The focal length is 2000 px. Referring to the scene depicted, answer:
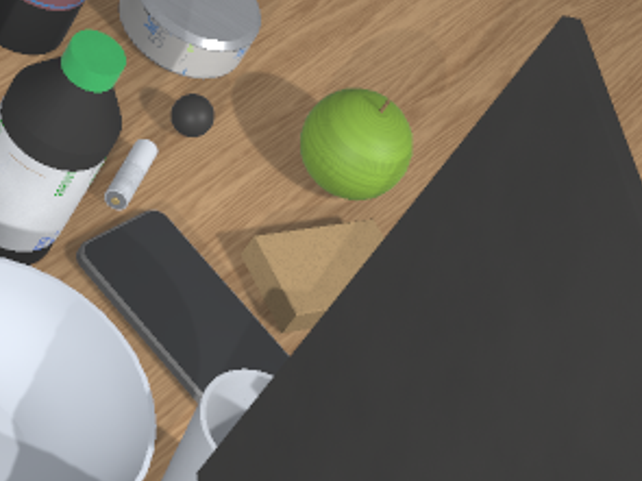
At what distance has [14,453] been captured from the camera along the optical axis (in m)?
1.006

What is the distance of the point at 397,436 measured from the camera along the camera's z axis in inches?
29.89

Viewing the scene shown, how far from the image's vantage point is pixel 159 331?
1093 millimetres

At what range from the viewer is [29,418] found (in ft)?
3.352

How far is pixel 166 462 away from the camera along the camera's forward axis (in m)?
1.052
